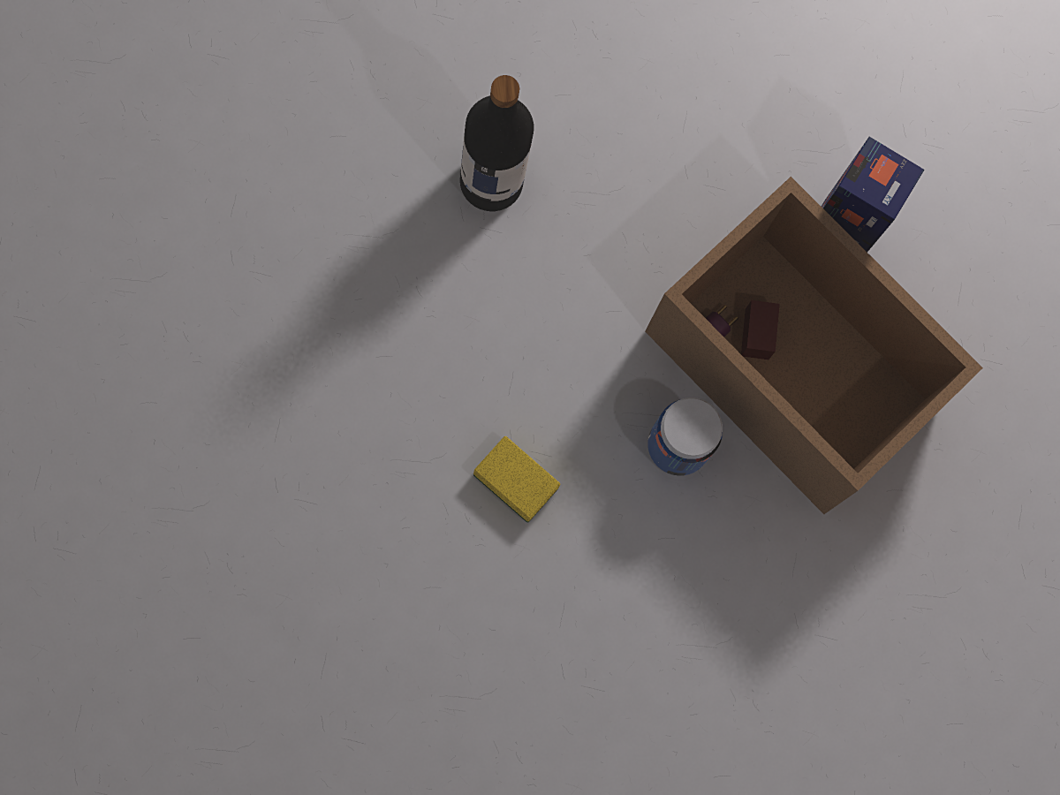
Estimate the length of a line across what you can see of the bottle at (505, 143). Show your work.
True span ≈ 7.4 cm
Edge pixels: (464, 138), (530, 147)
Span in pixels = √((530 - 464)² + (147 - 138)²) = 67 px
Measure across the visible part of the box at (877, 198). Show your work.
True span ≈ 7.3 cm
Edge pixels: (842, 174), (897, 212)
Span in pixels = √((897 - 842)² + (212 - 174)²) = 67 px
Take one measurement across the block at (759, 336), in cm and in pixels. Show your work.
True span ≈ 6.7 cm
Edge pixels: (757, 358), (763, 301)
Span in pixels = √((763 - 757)² + (358 - 301)²) = 57 px
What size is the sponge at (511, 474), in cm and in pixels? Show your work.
True span ≈ 8.5 cm
Edge pixels: (488, 454), (544, 503)
Span in pixels = √((544 - 488)² + (503 - 454)²) = 74 px
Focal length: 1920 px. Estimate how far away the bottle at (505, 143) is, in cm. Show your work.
Distance from the camera = focal length · true span / span in pixels = 1920 · 7.4 / 67 = 212.1 cm
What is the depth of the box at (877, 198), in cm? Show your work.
Distance from the camera = focal length · true span / span in pixels = 1920 · 7.3 / 67 = 209.2 cm
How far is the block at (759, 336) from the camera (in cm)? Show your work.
Distance from the camera = focal length · true span / span in pixels = 1920 · 6.7 / 57 = 225.7 cm
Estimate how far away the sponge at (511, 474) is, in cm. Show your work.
Distance from the camera = focal length · true span / span in pixels = 1920 · 8.5 / 74 = 220.5 cm
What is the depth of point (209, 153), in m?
2.282
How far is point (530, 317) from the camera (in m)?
2.265
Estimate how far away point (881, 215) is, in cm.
209.7
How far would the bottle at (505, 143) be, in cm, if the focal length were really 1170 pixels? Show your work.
Distance from the camera = focal length · true span / span in pixels = 1170 · 7.4 / 67 = 129.2 cm
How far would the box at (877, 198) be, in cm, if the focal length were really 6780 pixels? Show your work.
Distance from the camera = focal length · true span / span in pixels = 6780 · 7.3 / 67 = 738.7 cm
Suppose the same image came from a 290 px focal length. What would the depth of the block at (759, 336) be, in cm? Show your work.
Distance from the camera = focal length · true span / span in pixels = 290 · 6.7 / 57 = 34.1 cm
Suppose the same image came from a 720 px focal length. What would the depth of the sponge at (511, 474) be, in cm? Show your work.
Distance from the camera = focal length · true span / span in pixels = 720 · 8.5 / 74 = 82.7 cm
